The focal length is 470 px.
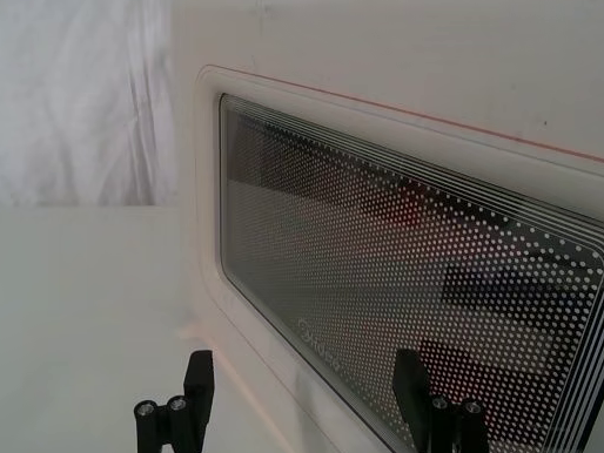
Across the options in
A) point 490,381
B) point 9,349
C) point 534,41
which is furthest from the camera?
point 9,349

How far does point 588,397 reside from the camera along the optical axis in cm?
14.5

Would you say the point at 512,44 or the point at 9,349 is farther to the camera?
the point at 9,349

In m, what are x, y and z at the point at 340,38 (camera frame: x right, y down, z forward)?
(0.014, -0.072, 0.174)

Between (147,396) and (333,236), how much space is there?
0.638ft

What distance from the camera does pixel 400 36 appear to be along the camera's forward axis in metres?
0.152

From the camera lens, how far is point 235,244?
0.994 ft

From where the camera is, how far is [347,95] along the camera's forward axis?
183 mm

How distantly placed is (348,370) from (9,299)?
0.339 metres

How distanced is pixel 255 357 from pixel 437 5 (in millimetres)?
234

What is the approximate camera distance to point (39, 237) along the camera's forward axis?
0.516m

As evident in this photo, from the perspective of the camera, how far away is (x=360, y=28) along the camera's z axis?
0.541 feet

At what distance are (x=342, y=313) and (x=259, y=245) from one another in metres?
0.076

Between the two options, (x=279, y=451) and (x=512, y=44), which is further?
(x=279, y=451)

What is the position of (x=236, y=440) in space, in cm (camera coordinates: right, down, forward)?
(-4.1, 13.4, 29.3)

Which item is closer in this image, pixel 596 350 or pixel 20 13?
pixel 596 350

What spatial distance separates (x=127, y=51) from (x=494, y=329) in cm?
59.7

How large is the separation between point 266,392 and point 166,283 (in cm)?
18.8

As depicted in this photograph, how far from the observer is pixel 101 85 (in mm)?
618

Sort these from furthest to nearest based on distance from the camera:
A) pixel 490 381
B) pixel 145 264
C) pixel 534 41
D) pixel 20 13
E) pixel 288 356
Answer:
pixel 20 13, pixel 145 264, pixel 288 356, pixel 490 381, pixel 534 41

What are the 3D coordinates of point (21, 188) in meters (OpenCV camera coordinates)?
(-0.411, -0.056, 0.656)

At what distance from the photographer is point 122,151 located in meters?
0.658

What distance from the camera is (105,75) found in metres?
0.613
